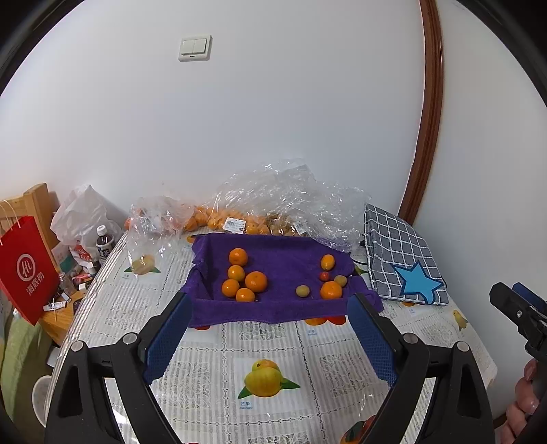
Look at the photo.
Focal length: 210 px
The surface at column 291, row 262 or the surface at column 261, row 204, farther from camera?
surface at column 261, row 204

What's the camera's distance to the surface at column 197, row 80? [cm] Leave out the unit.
43.8

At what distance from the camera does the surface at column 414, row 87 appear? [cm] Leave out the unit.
47.8

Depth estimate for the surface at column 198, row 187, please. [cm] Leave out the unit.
61.0

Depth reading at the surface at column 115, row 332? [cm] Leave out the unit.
25.9

